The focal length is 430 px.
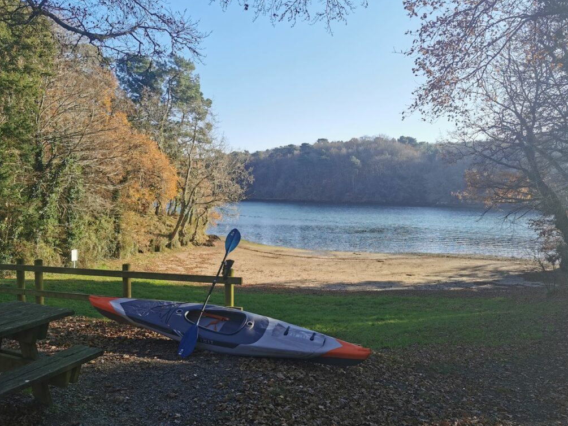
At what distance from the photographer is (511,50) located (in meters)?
11.1

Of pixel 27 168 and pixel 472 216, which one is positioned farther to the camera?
pixel 472 216

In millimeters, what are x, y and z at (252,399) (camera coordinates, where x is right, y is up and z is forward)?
(-320, -1915, 4396)

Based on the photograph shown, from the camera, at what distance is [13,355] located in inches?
172

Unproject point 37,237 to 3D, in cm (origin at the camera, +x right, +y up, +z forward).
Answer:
(-917, -91, 1597)

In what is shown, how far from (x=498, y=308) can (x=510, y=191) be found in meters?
9.62

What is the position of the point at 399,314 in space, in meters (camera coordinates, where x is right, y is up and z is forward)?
(3.05, -2.69, 11.23)

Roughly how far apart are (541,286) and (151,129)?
25198 millimetres

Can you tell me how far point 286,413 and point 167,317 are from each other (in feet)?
9.72

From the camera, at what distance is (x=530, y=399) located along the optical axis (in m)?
5.77

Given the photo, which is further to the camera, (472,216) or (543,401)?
(472,216)

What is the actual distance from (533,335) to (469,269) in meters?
17.6

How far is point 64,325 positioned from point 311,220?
55924mm

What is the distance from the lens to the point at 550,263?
21.6m

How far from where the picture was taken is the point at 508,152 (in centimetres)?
1822

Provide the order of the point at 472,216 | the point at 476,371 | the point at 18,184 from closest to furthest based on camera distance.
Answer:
the point at 476,371
the point at 18,184
the point at 472,216

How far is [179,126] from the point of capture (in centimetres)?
3195

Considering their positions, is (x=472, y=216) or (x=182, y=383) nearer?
(x=182, y=383)

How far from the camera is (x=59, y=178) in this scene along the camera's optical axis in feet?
55.1

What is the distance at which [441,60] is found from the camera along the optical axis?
8.34m

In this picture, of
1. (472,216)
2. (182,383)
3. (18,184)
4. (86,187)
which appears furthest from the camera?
(472,216)

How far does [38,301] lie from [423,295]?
39.9 ft

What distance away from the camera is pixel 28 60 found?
12023 mm
